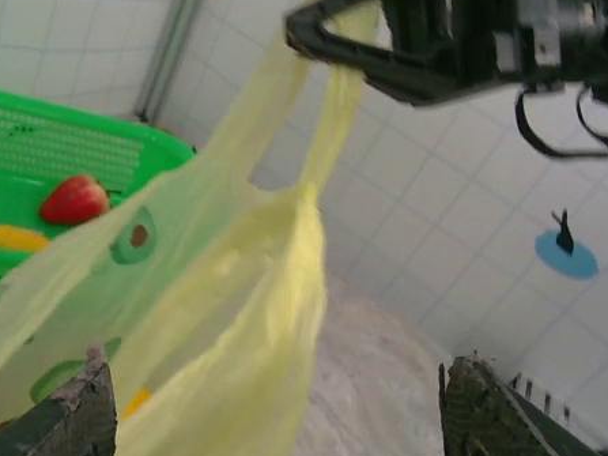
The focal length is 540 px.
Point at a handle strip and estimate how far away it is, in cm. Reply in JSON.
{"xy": [331, 101], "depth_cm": 25.4}
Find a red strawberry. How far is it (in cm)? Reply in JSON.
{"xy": [72, 198], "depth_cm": 57.9}
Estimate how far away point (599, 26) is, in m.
0.252
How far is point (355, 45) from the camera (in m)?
0.240
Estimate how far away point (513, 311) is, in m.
0.751
